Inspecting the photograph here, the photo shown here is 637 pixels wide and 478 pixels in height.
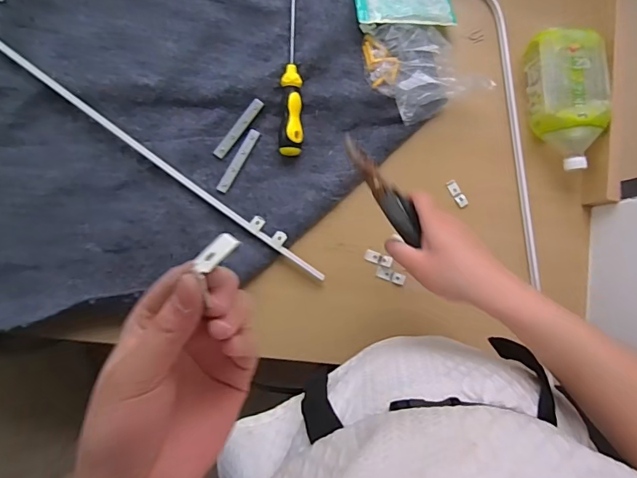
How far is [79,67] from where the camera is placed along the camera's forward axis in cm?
58.4

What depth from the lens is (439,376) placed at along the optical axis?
0.387 metres

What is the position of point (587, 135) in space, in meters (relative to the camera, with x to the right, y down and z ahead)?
(0.374, -0.143, 0.554)

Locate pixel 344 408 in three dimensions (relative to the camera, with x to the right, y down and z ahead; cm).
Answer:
(2.6, 14.4, 39.6)

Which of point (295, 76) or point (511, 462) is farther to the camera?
point (295, 76)

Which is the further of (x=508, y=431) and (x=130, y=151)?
(x=130, y=151)

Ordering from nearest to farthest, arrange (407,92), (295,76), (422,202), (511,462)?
(511,462), (422,202), (407,92), (295,76)

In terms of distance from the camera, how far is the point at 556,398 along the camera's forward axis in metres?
0.398

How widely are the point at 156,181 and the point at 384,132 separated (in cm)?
31.1

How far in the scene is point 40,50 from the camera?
0.580 metres

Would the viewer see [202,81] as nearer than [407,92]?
No

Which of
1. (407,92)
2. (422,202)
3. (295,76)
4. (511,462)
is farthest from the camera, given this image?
(295,76)

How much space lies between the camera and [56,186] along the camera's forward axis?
592 millimetres

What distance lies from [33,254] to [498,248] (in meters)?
0.607

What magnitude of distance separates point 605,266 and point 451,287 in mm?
320

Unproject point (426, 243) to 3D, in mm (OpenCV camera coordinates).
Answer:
(108, 3, 419)

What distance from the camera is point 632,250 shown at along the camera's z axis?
52.5 centimetres

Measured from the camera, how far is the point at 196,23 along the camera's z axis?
0.584 meters

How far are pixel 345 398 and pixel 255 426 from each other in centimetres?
13.4

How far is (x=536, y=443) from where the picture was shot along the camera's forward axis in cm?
28.9

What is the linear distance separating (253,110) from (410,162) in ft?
0.739

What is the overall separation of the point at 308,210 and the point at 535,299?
12.34 inches

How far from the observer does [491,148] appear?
600 mm
